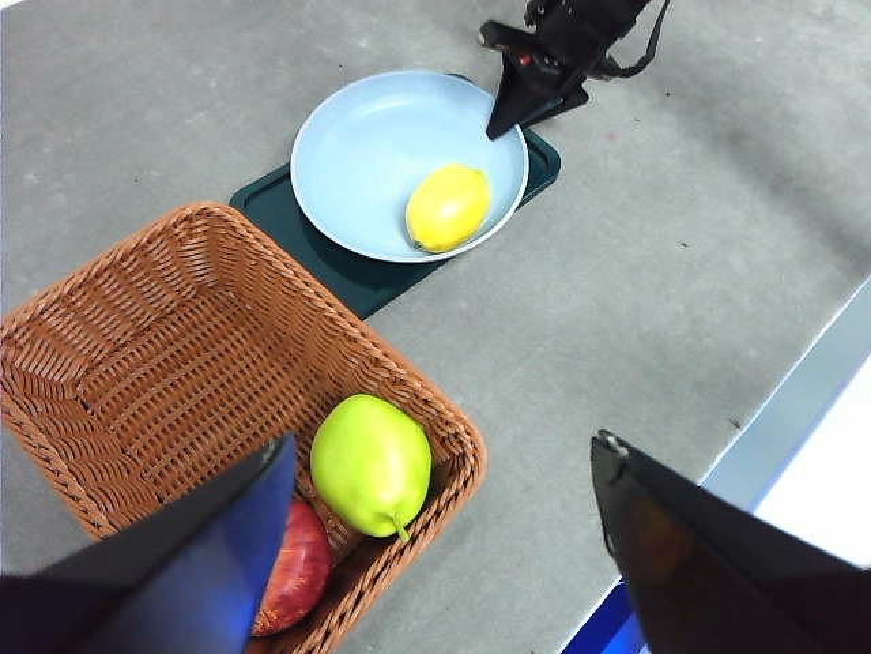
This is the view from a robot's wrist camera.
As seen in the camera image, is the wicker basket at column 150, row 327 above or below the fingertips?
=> Above.
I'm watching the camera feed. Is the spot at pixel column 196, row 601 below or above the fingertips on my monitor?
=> Below.
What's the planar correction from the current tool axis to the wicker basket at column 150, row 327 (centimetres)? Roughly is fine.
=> 22 cm left, 9 cm down.
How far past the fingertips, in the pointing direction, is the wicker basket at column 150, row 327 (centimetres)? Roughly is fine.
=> 32 cm.
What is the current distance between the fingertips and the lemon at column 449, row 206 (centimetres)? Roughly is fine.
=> 36 cm.
